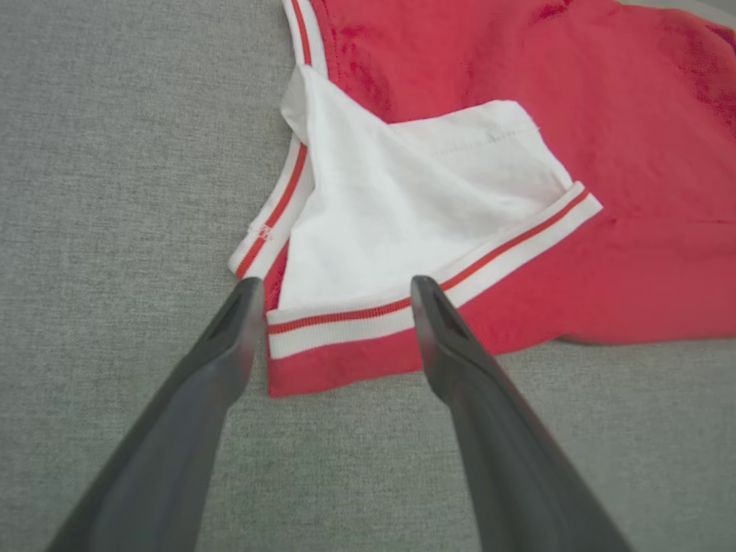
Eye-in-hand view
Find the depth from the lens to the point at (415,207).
~16.6 centimeters.
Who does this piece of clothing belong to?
The photo doesn't show who owns it, so I can't tell.
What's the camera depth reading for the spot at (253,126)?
~16.5 centimeters.
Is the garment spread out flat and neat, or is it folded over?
It is loosely folded over, with part of its white area showing.
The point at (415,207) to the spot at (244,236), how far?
~7.5 centimeters.
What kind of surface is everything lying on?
A grey, fabric-like surface
